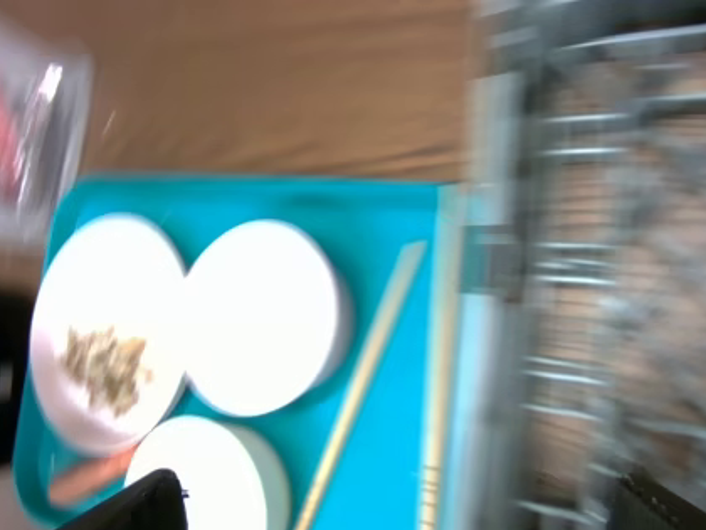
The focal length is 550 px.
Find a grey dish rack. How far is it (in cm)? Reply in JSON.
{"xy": [700, 328], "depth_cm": 27.5}
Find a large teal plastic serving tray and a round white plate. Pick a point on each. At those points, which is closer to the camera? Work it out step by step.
Large teal plastic serving tray: at (363, 217), depth: about 36.8 cm
Round white plate: at (115, 276), depth: about 45.7 cm
Comparison: 36.8 < 45.7
Closer: large teal plastic serving tray
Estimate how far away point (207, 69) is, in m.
0.450
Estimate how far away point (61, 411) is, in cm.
46.0
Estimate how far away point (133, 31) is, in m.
0.496
